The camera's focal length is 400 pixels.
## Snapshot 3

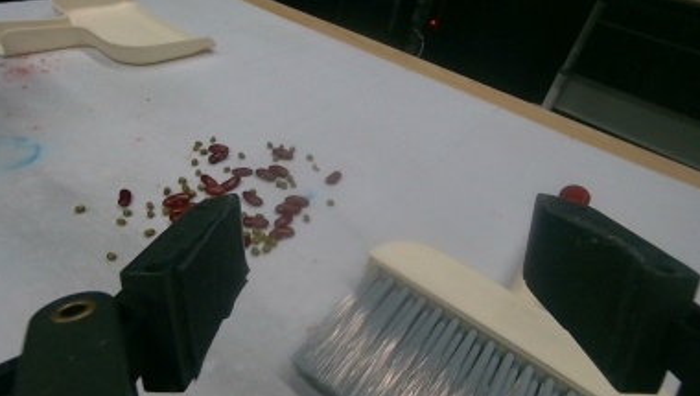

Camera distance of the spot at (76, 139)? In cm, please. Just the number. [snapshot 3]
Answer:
29.2
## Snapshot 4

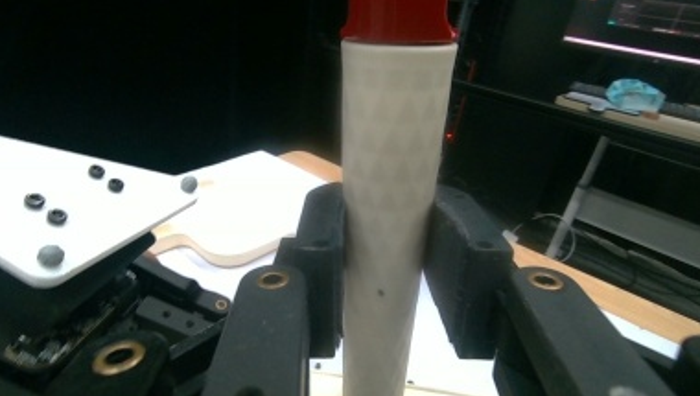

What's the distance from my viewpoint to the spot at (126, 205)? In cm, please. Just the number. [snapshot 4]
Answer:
13.0
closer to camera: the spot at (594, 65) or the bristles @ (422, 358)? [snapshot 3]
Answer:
bristles @ (422, 358)
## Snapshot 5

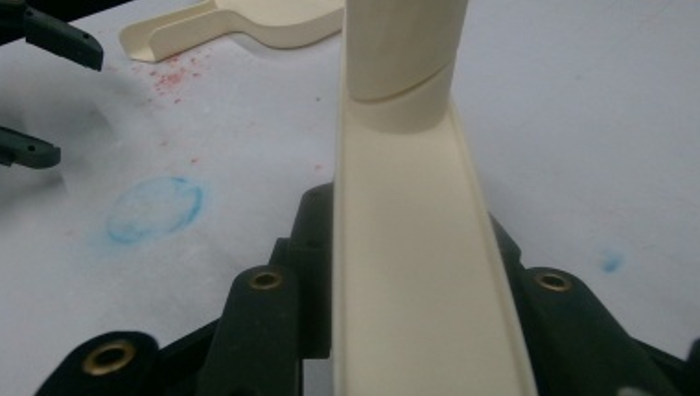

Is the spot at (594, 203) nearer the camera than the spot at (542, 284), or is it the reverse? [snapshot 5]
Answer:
spot at (542, 284)
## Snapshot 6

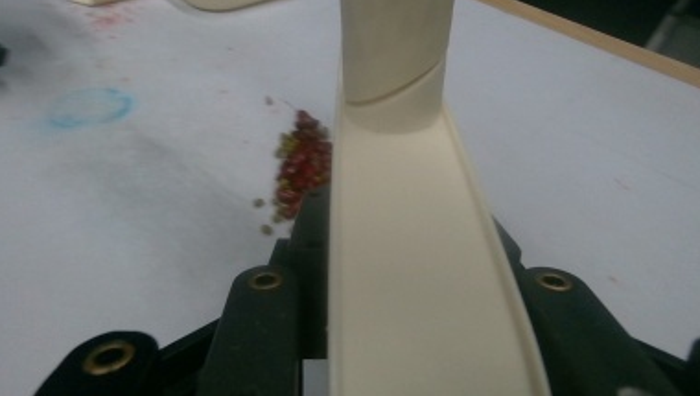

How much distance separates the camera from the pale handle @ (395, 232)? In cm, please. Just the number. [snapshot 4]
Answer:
9.4
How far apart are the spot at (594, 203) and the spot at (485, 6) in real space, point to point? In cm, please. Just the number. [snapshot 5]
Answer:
21.4
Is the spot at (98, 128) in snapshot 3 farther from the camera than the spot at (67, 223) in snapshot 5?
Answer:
yes
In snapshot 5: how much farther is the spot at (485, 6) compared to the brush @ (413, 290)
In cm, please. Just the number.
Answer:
25.2
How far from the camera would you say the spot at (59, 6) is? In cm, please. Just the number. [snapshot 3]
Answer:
44.8
